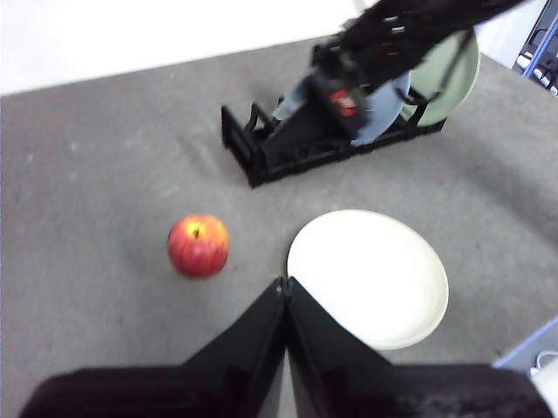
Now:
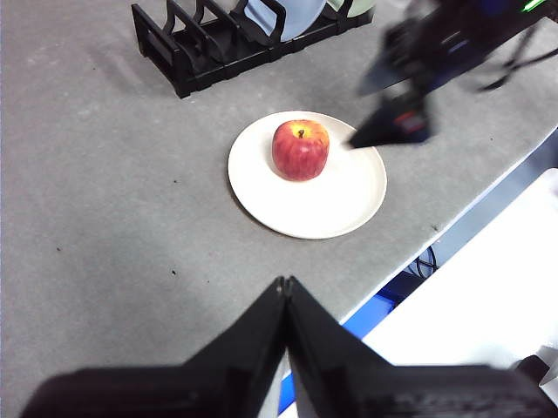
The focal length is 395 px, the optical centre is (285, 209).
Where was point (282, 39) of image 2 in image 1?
[352, 143]
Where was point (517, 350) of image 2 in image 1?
out of view
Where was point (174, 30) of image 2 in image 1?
[255, 128]
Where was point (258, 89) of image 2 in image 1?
[324, 186]
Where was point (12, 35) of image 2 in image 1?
[116, 119]
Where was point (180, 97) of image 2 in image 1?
[252, 187]
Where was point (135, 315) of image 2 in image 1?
hidden
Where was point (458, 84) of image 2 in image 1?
[528, 200]
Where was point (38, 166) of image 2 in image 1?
[117, 240]
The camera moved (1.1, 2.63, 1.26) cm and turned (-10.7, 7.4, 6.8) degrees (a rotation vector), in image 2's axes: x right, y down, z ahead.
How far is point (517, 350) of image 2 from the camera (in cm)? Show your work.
Same point in image 1: out of view, so can't triangulate
Depth by eye ≈ 43.9 cm
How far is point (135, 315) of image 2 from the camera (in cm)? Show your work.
Same point in image 1: hidden, so can't triangulate
Depth by eye ≈ 39.8 cm
